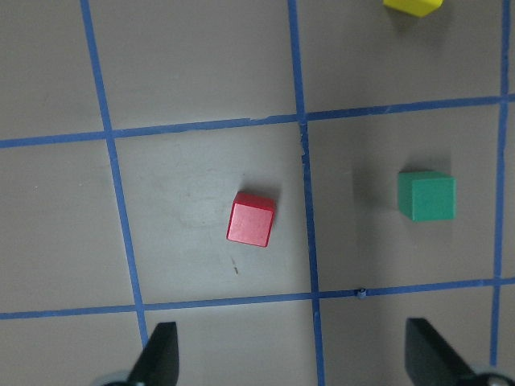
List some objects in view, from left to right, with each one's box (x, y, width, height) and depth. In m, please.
red block: [227, 192, 48, 55], 0.429 m
green block: [398, 171, 58, 51], 0.420 m

